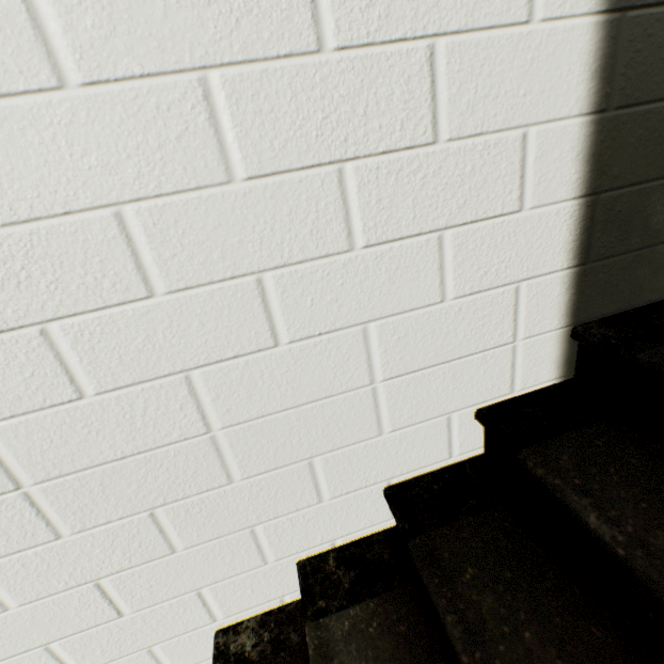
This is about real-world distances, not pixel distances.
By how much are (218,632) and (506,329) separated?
123cm

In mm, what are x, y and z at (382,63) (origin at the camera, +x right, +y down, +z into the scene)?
(89, -470, 601)

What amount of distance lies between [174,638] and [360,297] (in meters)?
1.16

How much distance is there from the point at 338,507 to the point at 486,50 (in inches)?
43.9

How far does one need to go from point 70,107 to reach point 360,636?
122 cm

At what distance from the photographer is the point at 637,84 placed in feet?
2.37

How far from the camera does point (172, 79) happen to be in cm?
54

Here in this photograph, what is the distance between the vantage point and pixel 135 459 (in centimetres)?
77

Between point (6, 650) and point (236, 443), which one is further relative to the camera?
point (6, 650)

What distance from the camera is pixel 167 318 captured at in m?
0.68

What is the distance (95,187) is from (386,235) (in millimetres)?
529

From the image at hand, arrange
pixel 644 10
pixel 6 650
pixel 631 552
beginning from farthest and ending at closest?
1. pixel 6 650
2. pixel 644 10
3. pixel 631 552

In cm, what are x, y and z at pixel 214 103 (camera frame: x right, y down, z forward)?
(-19, -38, 57)

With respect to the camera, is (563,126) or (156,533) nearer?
(563,126)

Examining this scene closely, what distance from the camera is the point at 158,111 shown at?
1.82 feet

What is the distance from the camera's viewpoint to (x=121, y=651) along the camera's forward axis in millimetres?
989

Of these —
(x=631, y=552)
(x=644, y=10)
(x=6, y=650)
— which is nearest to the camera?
(x=631, y=552)

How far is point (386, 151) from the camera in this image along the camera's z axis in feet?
2.15

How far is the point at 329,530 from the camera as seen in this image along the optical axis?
100 cm

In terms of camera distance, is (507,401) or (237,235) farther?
(507,401)

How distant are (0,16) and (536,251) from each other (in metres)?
1.03

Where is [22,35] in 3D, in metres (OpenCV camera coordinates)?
(-0.44, -0.42, 0.49)

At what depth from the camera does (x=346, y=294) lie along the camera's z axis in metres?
0.74
